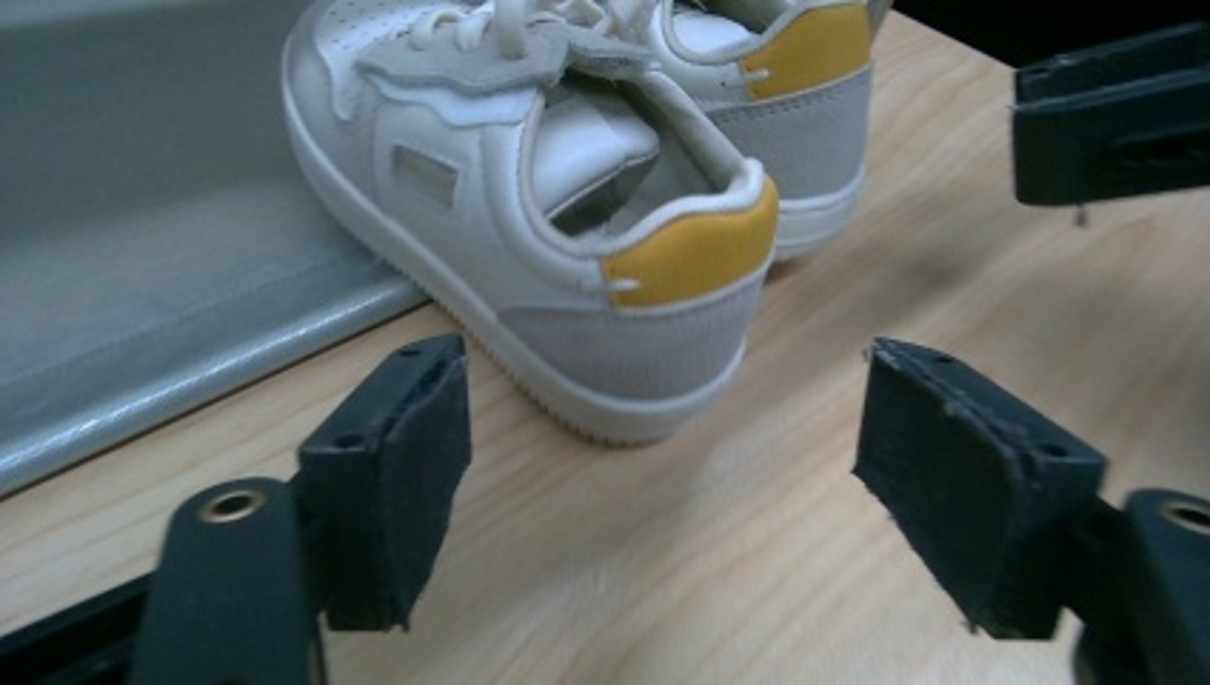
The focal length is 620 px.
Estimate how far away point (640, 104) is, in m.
0.151
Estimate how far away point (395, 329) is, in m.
0.173
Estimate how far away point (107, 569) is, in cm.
12.5
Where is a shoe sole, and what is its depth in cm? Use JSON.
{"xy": [612, 420], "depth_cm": 14.6}
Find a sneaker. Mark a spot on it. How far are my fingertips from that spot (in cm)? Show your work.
Where the fingertips would meet: pixel (658, 384), depth ≈ 11.4 cm
Sneaker: pixel (515, 158), depth ≈ 12.5 cm
Ahead = object depth − fingertip depth = 12.5 − 11.4 = 1.1 cm
Right of the fingertips ≈ -2.8 cm
Down from the fingertips ≈ -4.5 cm
Straight-line distance = √(ahead² + right² + down²) = √(1.1² + (-2.8)² + (-4.5)²) = 5.4 cm
